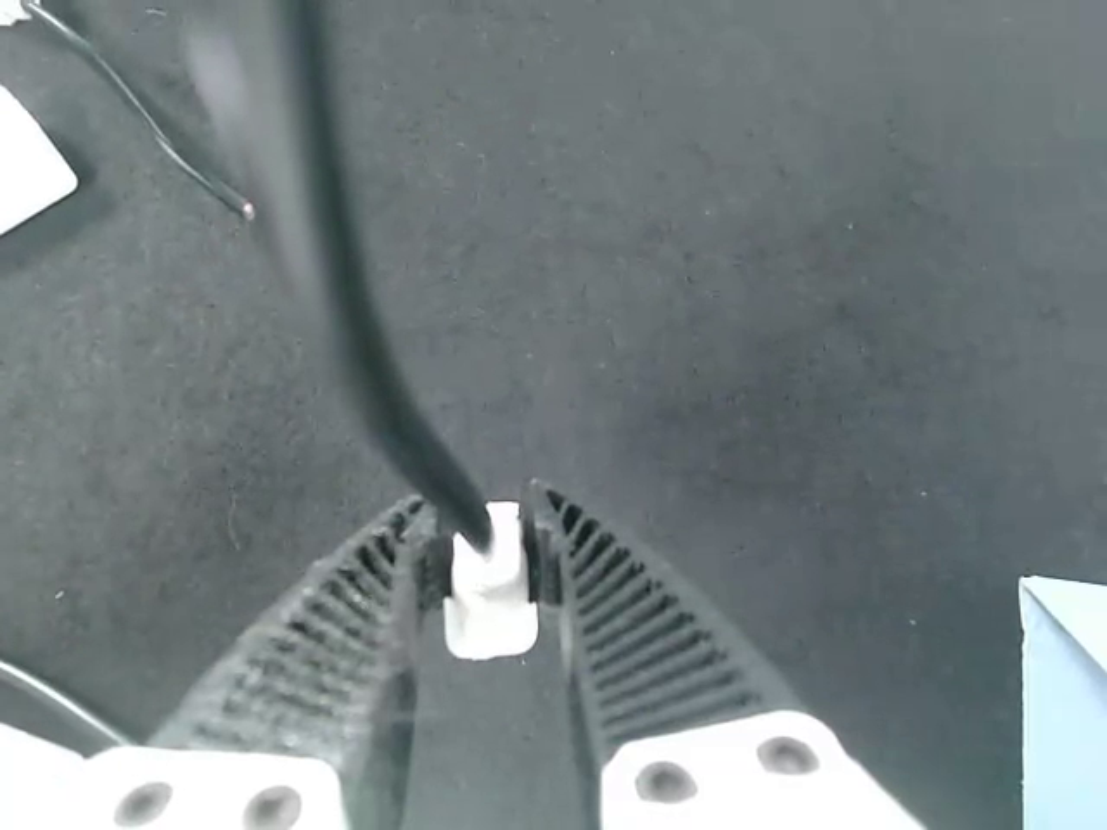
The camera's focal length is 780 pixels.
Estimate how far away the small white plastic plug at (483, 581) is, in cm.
12.0
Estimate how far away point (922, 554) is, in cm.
23.9
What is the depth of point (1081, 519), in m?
0.245
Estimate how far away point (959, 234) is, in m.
0.261
